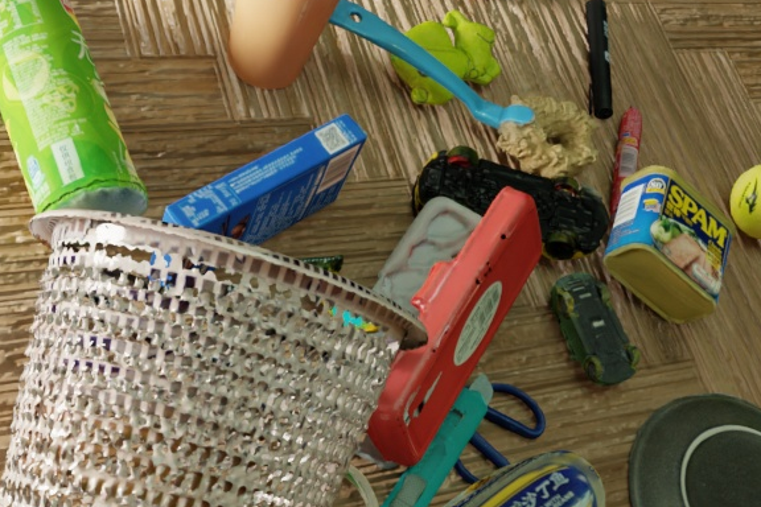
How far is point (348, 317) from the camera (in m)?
0.794
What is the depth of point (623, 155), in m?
1.017
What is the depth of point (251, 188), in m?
0.817
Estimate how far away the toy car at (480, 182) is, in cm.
94.1
